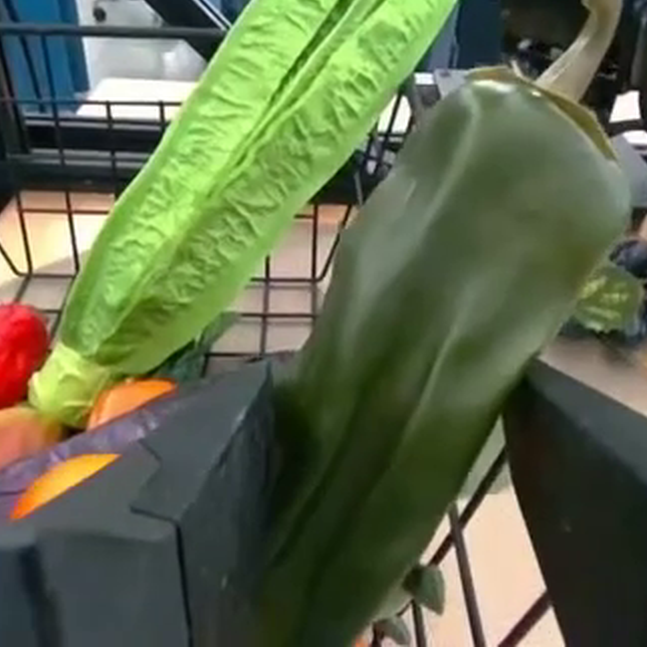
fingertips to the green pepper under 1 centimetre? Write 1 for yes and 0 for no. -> 0
